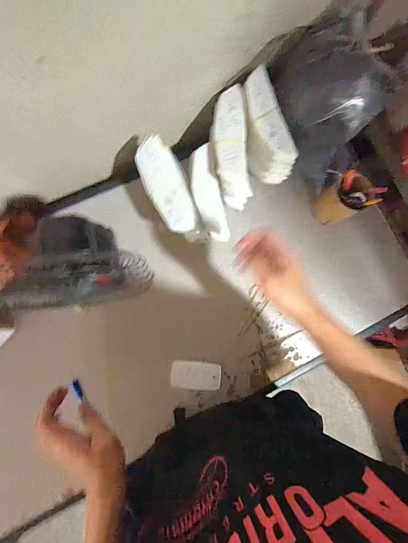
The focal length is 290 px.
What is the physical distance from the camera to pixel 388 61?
502 mm

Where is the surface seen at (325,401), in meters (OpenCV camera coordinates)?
(0.296, 0.318, 0.703)

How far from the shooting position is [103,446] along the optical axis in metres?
0.363

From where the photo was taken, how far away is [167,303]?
65.1cm

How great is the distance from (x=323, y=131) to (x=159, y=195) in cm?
34.2

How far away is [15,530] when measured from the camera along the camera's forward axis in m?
0.540

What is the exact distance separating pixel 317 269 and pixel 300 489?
520 mm

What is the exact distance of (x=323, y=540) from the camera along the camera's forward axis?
0.661ft

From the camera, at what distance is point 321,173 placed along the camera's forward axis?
1.958 ft

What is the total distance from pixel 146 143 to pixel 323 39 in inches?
14.30

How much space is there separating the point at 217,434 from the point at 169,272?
350 millimetres

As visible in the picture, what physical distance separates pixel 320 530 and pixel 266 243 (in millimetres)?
561

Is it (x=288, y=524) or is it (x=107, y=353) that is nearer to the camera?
(x=288, y=524)

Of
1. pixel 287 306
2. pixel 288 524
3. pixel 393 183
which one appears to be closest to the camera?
pixel 288 524

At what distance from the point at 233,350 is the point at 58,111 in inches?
21.77

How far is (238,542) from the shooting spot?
22.8 centimetres

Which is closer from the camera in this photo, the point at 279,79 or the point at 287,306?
the point at 287,306

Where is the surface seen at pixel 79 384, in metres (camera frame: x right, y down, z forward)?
(-0.250, 0.227, 0.579)

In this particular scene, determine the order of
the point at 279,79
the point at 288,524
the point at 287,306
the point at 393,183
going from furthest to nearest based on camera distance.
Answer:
the point at 393,183
the point at 279,79
the point at 287,306
the point at 288,524

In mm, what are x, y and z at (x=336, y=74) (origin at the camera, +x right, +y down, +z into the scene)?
(236, -352, 513)

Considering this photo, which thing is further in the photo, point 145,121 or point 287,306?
point 145,121

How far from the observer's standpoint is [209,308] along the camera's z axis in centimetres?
65.9

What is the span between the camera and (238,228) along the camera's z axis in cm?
69.6
